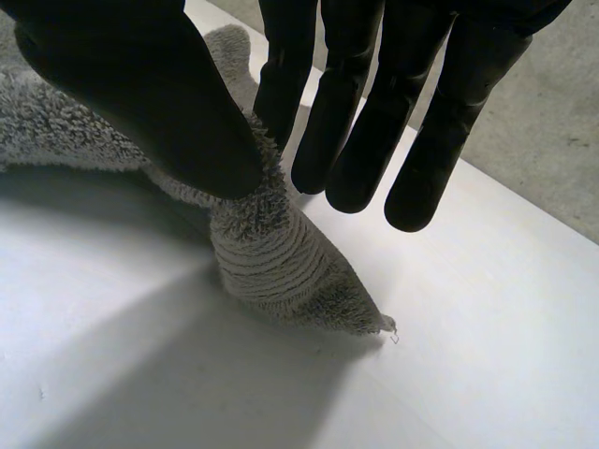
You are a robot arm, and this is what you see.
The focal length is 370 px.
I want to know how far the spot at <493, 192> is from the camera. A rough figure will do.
547mm

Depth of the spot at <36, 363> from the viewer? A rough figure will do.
154mm

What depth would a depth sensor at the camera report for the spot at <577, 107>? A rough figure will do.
529mm

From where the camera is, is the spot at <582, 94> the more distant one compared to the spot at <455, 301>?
yes

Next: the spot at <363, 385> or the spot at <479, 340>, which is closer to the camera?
the spot at <363, 385>

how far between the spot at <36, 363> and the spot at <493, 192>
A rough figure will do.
574mm

